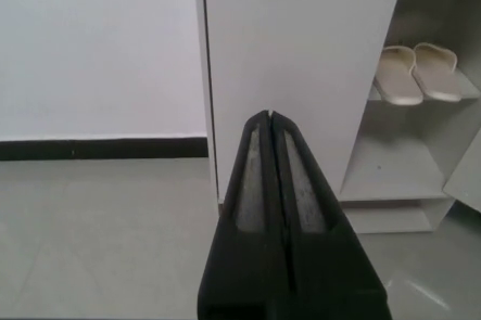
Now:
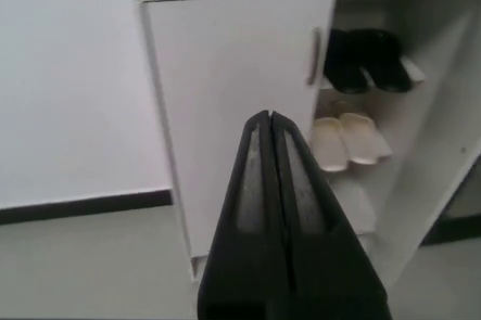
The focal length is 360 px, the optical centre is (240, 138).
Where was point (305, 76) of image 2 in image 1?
out of view
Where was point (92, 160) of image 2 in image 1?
[119, 90]
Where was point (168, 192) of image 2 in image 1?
[205, 141]
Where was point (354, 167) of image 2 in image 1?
[421, 125]
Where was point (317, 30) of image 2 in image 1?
out of view
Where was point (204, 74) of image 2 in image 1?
out of view
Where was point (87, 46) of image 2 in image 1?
out of view
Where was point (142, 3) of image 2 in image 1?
out of view
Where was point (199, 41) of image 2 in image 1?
out of view
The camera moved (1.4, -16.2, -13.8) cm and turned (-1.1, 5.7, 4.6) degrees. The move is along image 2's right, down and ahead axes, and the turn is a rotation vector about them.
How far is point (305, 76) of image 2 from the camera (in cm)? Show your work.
Match in image 1: out of view, so can't triangulate
Depth ≈ 54.8 cm
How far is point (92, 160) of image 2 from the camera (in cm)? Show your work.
Match in image 1: (119, 90)
Lens distortion: small
Without the rotation = (119, 90) rotated by (1.1, -5.7, -4.6) degrees = (73, 93)
Disparity in y = 93 - 160 = -67 px
Pixels from centre = 93 - 138 = -45 px
Depth = (focal length · move down - pixels from centre · move ahead) / disparity = (360 · (-16.2) - (-45) · (-13.8)) / (-67) = (-5832 - 621) / (-67) = -6453 / (-67) = 96.3 cm
